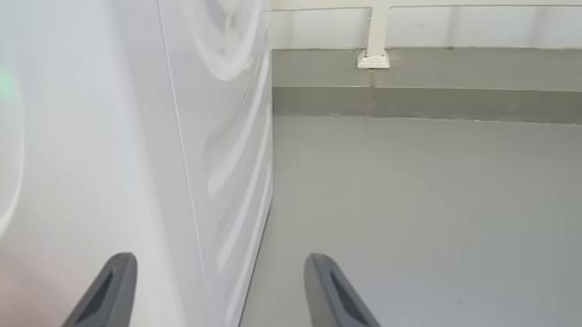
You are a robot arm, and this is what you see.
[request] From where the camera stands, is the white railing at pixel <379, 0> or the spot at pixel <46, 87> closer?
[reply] spot at pixel <46, 87>
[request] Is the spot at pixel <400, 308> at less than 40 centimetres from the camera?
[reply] No.
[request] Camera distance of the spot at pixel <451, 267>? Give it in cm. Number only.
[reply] 62.9
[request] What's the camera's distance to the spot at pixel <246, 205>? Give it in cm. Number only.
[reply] 49.4
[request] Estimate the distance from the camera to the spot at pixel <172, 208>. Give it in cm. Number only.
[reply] 26.2
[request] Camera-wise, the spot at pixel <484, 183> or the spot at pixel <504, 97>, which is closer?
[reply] spot at pixel <484, 183>
